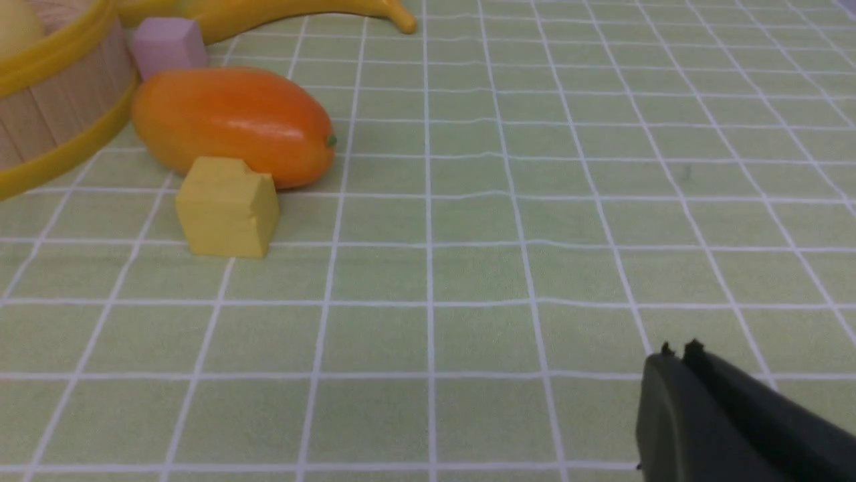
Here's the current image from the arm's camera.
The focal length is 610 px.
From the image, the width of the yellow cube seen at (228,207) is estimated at 5.1 centimeters.
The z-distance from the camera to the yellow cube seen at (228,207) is 28.3 centimeters.
